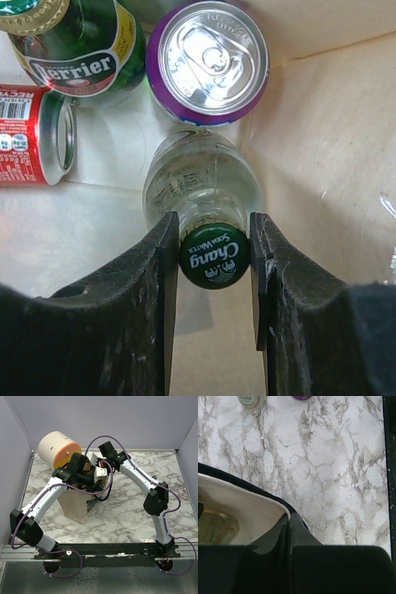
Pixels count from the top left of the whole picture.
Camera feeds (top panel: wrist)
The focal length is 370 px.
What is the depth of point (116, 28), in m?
0.163
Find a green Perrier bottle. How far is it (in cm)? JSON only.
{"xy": [73, 40], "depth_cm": 14.3}
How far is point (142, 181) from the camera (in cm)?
29.0
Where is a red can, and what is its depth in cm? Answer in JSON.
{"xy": [3, 132], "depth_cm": 20.8}
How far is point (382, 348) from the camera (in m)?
0.031
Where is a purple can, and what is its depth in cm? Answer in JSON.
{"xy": [207, 61], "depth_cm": 17.6}
